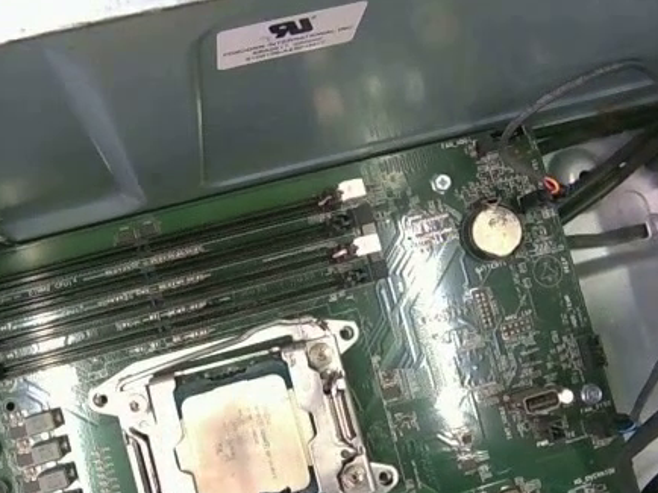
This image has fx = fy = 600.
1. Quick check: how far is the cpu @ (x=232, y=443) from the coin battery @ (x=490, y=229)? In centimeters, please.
~13 cm
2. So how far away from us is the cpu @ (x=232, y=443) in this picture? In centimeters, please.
~22 cm
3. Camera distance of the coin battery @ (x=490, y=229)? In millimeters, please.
~231 mm
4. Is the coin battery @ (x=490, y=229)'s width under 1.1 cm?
no
